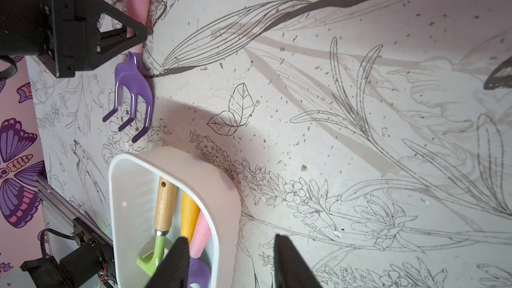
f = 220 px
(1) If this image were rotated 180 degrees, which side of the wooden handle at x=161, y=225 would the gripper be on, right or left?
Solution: left
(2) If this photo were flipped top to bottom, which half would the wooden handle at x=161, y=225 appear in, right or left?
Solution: left
